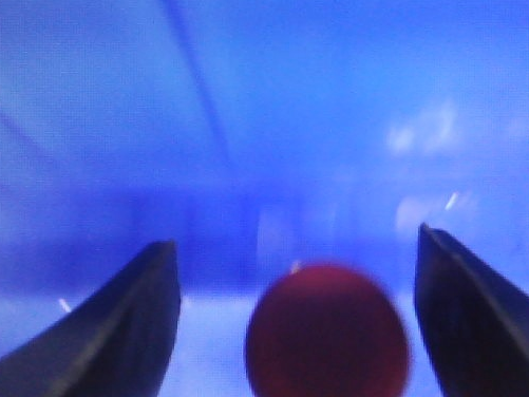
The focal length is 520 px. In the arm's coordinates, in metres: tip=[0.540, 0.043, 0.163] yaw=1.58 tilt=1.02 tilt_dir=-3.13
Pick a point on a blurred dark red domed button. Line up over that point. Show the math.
Blurred dark red domed button: at (328, 332)
Spot straight below the gripper: (299, 297)
Error right in the picture ≈ 0.007 m
Error up in the picture ≈ -0.008 m
Picture right, in the arm's axes = (cos(yaw), sin(yaw)) = (cos(1.58), sin(1.58)) = (-0.009, 1.000)
Picture up, in the arm's axes = (-sin(yaw), cos(yaw)) = (-1.000, -0.009)
Move = error right × picture right + error up × picture up = 0.007 × (-0.009, 1.000) + (-0.008) × (-1.000, -0.009) = (0.008, 0.007) m
New position = tip + move = (0.540, 0.043) + (0.008, 0.007) = (0.548, 0.050) m
Distance to move = √(0.008² + 0.007²) = 0.011 m
Lined up already (within 0.02 m)? 0.011 < 0.02, so yes
